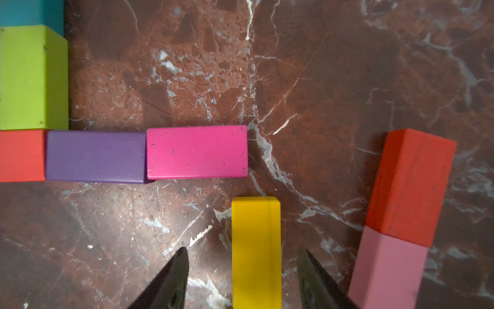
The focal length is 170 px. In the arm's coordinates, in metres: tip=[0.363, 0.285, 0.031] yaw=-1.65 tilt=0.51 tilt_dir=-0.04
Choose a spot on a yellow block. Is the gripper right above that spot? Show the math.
Yellow block: at (256, 267)
Where the gripper would land: (242, 248)
Offset right in the image ≈ 0.008 m
Offset up in the image ≈ -0.009 m
Image right, in the arm's axes = (cos(yaw), sin(yaw)) = (cos(-1.65), sin(-1.65)) = (-0.079, -0.997)
Image up, in the arm's axes = (-sin(yaw), cos(yaw)) = (0.997, -0.079)
Move = offset right × image right + offset up × image up = 0.008 × (-0.079, -0.997) + (-0.009) × (0.997, -0.079) = (-0.010, -0.007) m
Goal = tip + move = (0.363, 0.285) + (-0.010, -0.007) = (0.353, 0.278) m
Distance to move = √((-0.010)² + (-0.007)²) = 0.012 m
Lined up (within 0.02 m)? 0.012 < 0.02, so yes
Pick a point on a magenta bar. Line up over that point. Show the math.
Magenta bar: at (197, 151)
Where the gripper would land: (242, 248)
Offset right in the image ≈ -0.027 m
Offset up in the image ≈ 0.053 m
Image right, in the arm's axes = (cos(yaw), sin(yaw)) = (cos(-1.65), sin(-1.65)) = (-0.079, -0.997)
Image up, in the arm's axes = (-sin(yaw), cos(yaw)) = (0.997, -0.079)
Move = offset right × image right + offset up × image up = -0.027 × (-0.079, -0.997) + 0.053 × (0.997, -0.079) = (0.055, 0.023) m
Goal = tip + move = (0.363, 0.285) + (0.055, 0.023) = (0.418, 0.308) m
Distance to move = √(0.055² + 0.023²) = 0.060 m
Already lined up (within 0.02 m)? 0.060 ≥ 0.02, so no
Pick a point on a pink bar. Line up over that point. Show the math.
Pink bar: at (388, 272)
Where the gripper would land: (242, 248)
Offset right in the image ≈ 0.084 m
Offset up in the image ≈ -0.010 m
Image right, in the arm's axes = (cos(yaw), sin(yaw)) = (cos(-1.65), sin(-1.65)) = (-0.079, -0.997)
Image up, in the arm's axes = (-sin(yaw), cos(yaw)) = (0.997, -0.079)
Move = offset right × image right + offset up × image up = 0.084 × (-0.079, -0.997) + (-0.010) × (0.997, -0.079) = (-0.017, -0.083) m
Goal = tip + move = (0.363, 0.285) + (-0.017, -0.083) = (0.346, 0.202) m
Distance to move = √((-0.017)² + (-0.083)²) = 0.085 m
Already lined up (within 0.02 m)? 0.085 ≥ 0.02, so no
